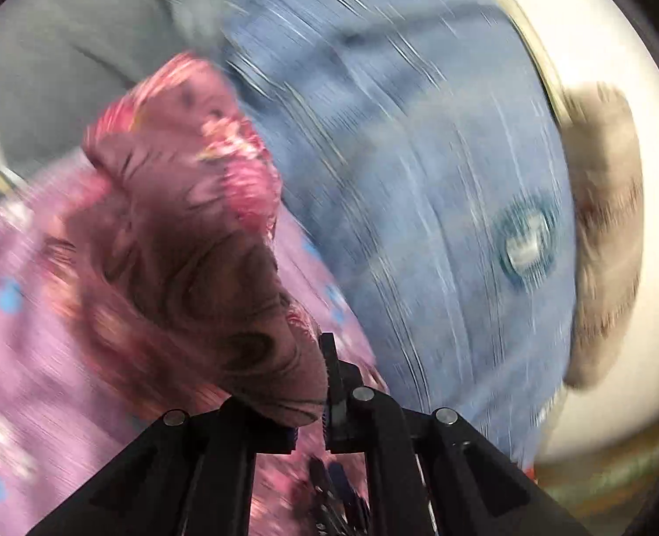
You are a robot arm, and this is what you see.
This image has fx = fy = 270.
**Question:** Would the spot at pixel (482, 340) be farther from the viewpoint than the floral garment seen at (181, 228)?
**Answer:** Yes

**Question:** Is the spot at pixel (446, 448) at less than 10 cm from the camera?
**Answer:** Yes

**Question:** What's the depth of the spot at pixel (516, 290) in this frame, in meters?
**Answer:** 0.290 m

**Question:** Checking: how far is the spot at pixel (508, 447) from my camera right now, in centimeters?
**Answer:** 48.0 cm

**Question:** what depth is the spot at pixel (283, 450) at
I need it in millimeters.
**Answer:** 60 mm

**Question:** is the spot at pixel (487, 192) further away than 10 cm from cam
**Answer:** Yes

